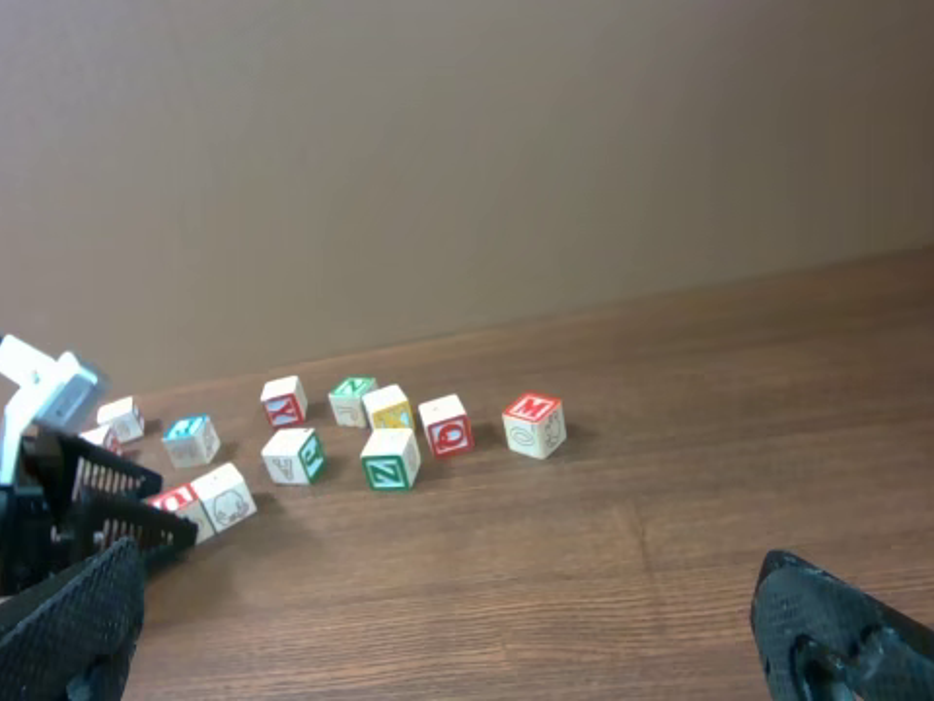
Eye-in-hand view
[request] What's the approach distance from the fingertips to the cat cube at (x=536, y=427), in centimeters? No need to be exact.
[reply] Approximately 29 centimeters
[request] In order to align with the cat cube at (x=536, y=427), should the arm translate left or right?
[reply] Right
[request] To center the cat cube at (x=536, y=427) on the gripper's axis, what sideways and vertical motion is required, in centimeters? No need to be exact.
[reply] Right by 6 centimeters and down by 15 centimeters
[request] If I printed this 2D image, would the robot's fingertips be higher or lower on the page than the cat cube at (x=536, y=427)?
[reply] Lower
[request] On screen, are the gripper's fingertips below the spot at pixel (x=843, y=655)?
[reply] No
